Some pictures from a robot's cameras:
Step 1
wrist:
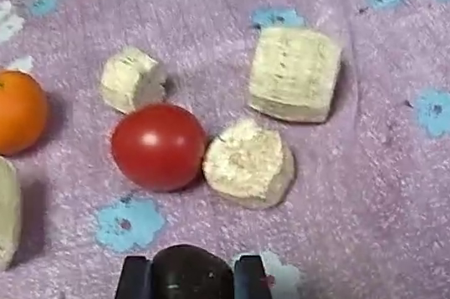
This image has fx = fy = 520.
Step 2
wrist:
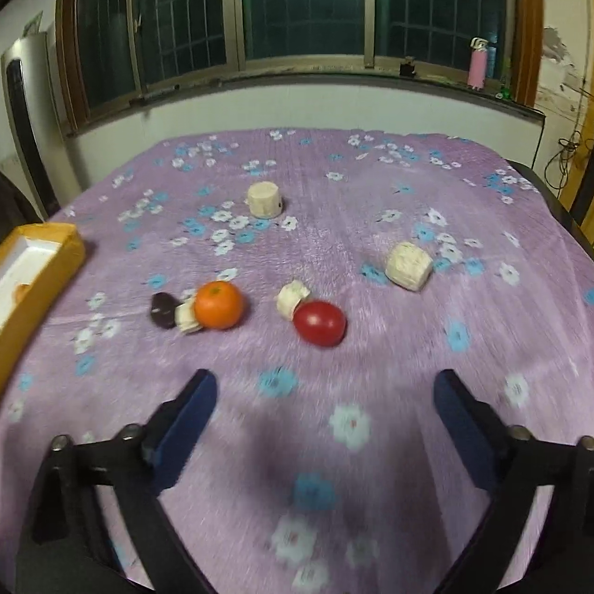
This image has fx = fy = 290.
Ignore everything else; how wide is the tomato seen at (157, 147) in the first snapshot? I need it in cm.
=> Maybe 3.3 cm.
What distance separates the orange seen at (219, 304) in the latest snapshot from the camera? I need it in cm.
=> That's 17.7 cm.
